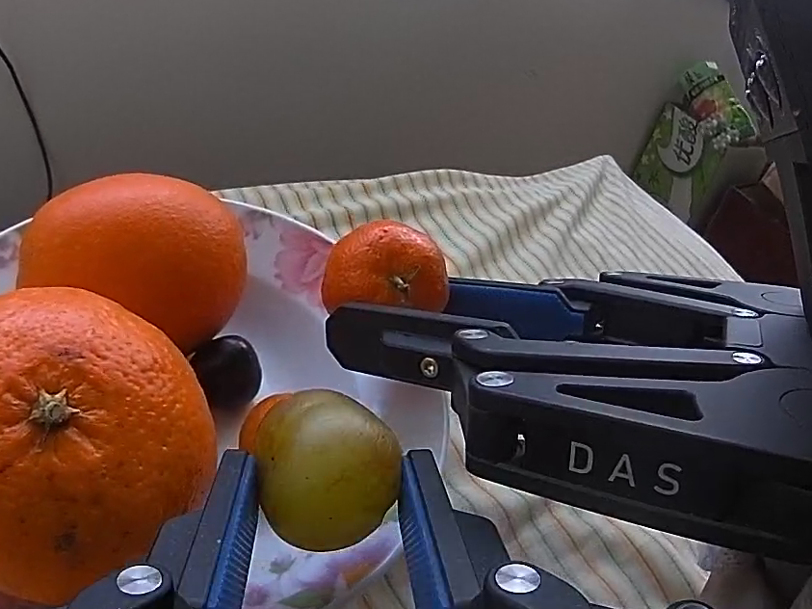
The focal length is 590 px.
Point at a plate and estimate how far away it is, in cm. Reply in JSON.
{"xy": [294, 585], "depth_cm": 13.4}
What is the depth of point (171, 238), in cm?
16.9
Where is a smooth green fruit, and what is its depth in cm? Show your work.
Location: (327, 455)
Edge pixels: (328, 391), (328, 550)
Apparent size = 550 − 391 = 159 px
Physical size ≈ 3.2 cm
Distance from the camera = focal length × physical size / apparent size = 590 × 3.2 / 159 = 11.9 cm
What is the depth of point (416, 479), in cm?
10.9
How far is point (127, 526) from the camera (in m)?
0.104
